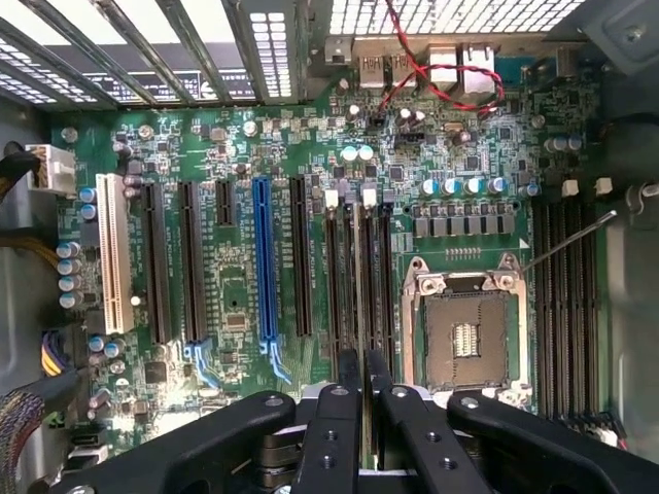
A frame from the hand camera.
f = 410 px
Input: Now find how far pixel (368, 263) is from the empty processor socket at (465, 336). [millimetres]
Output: It's about 74 millimetres.
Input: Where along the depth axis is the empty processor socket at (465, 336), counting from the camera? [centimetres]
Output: Close to 24.3 centimetres.
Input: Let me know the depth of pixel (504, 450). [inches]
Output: Somewhere near 3.7 inches.
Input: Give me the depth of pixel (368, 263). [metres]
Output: Estimated at 0.236 metres.
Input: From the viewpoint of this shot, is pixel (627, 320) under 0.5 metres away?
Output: yes
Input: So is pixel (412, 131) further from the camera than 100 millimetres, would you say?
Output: yes
